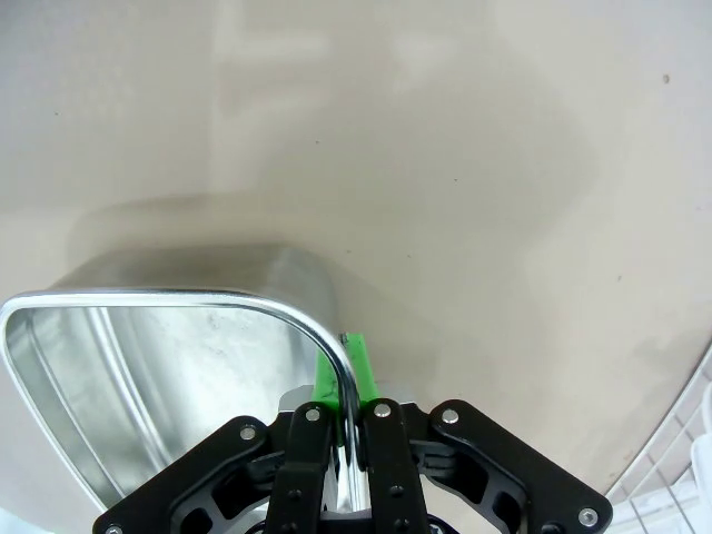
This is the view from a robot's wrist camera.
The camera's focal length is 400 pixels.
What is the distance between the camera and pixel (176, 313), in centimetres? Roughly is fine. 15 cm
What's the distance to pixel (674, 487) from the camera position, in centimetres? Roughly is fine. 23 cm
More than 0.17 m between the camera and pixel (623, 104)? no
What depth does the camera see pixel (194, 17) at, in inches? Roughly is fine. 4 in
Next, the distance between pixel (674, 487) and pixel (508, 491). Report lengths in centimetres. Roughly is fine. 30 cm
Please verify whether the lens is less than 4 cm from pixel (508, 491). no
